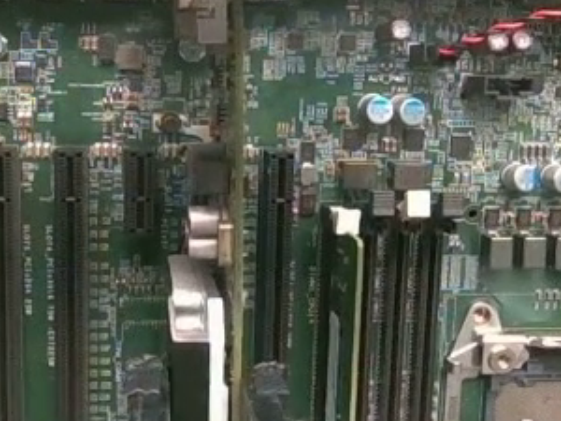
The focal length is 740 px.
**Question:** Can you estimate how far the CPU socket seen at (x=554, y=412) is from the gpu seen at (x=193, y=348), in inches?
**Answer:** 6.1 in

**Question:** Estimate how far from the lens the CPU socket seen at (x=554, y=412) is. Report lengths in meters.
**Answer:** 0.258 m

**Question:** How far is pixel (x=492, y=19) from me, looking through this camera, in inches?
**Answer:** 9.1 in

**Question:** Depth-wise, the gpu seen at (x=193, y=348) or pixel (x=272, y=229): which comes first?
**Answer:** the gpu seen at (x=193, y=348)

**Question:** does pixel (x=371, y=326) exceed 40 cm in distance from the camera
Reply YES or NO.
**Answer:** NO

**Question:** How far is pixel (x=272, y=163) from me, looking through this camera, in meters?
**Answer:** 0.220 m

